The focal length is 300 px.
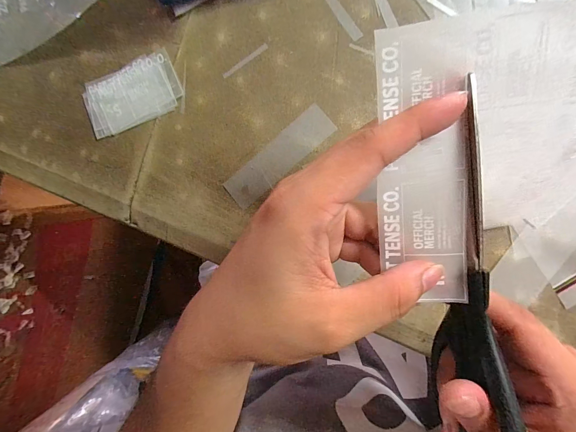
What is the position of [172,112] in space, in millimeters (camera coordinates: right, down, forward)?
(-85, -77, 220)

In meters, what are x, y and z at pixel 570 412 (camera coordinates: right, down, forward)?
(0.121, 0.085, 0.127)

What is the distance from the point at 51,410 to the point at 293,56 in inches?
29.82

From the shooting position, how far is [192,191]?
0.224m

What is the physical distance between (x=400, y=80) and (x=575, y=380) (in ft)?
0.499

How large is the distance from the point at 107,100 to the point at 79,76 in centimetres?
3.1

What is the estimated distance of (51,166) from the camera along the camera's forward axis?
0.240m

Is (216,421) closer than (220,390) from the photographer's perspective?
No

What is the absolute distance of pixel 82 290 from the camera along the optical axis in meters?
0.700

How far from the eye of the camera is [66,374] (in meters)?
0.704

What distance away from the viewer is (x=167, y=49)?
0.216 meters

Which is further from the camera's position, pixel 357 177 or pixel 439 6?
pixel 439 6

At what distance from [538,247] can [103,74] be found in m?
0.338

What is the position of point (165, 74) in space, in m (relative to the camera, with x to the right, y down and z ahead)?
(-0.090, -0.103, 0.217)

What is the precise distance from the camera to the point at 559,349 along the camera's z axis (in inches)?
5.35

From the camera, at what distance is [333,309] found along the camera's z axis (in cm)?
11.7

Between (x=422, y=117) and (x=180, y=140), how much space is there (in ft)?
0.562

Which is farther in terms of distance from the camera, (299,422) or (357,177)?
(299,422)

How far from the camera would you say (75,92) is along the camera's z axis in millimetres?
229

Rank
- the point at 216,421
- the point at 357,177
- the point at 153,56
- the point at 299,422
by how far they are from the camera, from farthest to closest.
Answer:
the point at 299,422, the point at 153,56, the point at 216,421, the point at 357,177

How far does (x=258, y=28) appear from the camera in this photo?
209 millimetres

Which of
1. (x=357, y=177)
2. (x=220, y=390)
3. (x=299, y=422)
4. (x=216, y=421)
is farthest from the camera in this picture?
(x=299, y=422)

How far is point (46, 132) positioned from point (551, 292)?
1.290 feet
